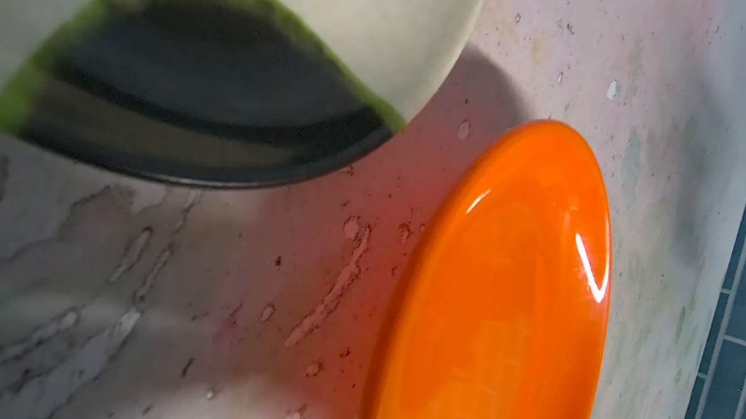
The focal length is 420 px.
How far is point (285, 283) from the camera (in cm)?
11.2
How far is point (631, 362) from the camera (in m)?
0.36
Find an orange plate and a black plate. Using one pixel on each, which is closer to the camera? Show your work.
Orange plate: pixel (487, 354), depth ≈ 14.2 cm
Black plate: pixel (193, 106), depth ≈ 8.0 cm
Compare the depths: 8.0 < 14.2
Answer: black plate
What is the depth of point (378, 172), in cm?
12.7
